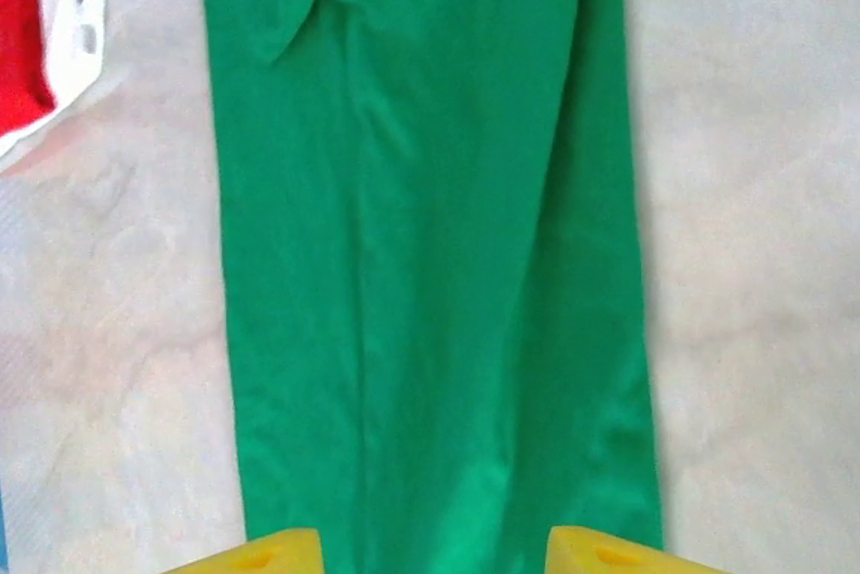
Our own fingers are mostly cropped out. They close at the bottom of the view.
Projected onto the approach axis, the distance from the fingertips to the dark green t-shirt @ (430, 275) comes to 0.146 meters.
